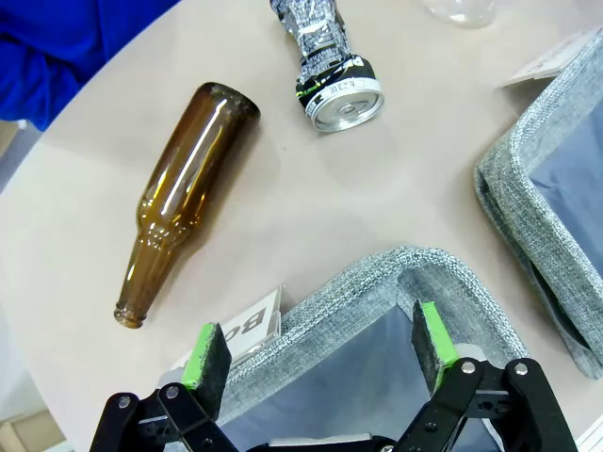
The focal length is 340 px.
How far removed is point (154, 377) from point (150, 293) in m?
0.08

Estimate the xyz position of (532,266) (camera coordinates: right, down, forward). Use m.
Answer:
(0.165, 0.026, 0.204)

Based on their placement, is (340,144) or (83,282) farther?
(83,282)

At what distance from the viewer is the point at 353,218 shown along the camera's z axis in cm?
24.7

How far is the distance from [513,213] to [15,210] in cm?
48.8

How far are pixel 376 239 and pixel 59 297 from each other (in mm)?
310

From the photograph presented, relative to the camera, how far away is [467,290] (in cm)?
15.6

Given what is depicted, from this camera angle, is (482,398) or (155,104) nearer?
(482,398)

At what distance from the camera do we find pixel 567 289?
155 mm

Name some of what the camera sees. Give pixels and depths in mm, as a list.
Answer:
- brown bottle [185, 188]: 221 mm
- black can [331, 72]: 212 mm
- table [311, 208]: 253 mm

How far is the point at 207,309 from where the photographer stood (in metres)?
0.26

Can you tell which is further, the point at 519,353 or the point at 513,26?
the point at 513,26

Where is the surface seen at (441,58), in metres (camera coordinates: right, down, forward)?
(0.119, -0.146, 0.248)

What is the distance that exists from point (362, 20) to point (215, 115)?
164 millimetres

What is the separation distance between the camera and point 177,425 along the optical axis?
0.256ft

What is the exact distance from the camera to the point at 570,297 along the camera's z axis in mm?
156

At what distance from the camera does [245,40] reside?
0.28 metres

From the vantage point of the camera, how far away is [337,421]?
0.23 metres
